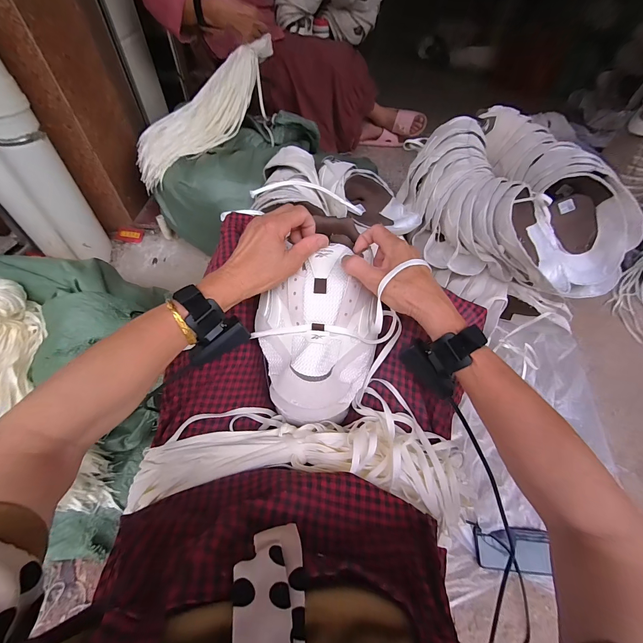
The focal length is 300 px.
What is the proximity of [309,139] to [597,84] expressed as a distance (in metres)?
1.671

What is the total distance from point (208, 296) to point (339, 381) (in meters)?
0.184

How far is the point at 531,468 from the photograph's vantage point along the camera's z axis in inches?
9.95

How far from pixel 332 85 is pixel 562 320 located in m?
1.064

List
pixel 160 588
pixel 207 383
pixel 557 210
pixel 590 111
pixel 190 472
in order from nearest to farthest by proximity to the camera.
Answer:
pixel 160 588, pixel 190 472, pixel 207 383, pixel 557 210, pixel 590 111

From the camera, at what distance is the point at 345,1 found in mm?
979

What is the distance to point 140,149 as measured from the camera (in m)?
0.834

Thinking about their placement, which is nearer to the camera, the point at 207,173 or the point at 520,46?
the point at 207,173

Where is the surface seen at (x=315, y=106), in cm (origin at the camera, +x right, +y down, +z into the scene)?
(-2.2, -81.2, 112.4)

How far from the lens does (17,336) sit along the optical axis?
598 millimetres

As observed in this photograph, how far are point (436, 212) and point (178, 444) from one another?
0.637 m

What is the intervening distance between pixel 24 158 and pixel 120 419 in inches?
33.57

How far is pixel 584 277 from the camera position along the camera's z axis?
0.683 metres

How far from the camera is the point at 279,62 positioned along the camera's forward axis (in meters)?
1.022

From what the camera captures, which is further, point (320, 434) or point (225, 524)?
point (320, 434)

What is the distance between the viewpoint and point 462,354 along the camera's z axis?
0.290 metres

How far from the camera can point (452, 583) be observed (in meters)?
0.607

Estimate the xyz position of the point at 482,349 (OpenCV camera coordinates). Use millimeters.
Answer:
(153, 26, 288)

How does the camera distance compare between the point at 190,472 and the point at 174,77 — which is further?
the point at 174,77

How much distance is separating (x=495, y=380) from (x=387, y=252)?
170mm

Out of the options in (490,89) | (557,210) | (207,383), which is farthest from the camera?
(490,89)

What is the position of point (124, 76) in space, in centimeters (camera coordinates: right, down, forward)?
(-57.5, -71.5, 86.2)

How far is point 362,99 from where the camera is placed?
3.656ft
